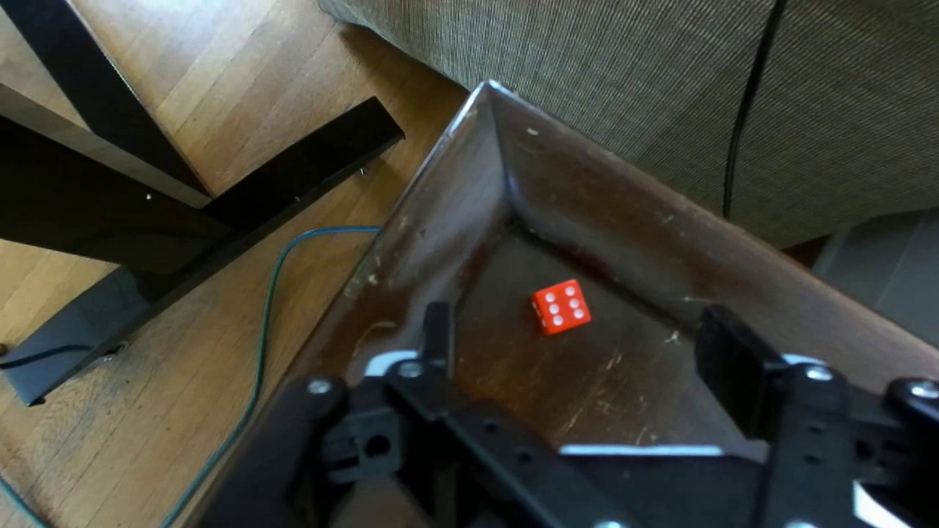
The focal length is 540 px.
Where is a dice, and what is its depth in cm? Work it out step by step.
Location: (559, 303)
Edge pixels: (537, 315), (583, 299)
Size in the image = √((583 − 537)² + (315 − 299)²) = 49 px
Actual size ≈ 1.6 cm
Distance from the camera = focal length × actual size ÷ size in the image = 540 × 1.6 ÷ 49 = 17.6 cm
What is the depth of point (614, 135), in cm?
67.4
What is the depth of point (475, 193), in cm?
17.6
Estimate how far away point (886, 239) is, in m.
0.76
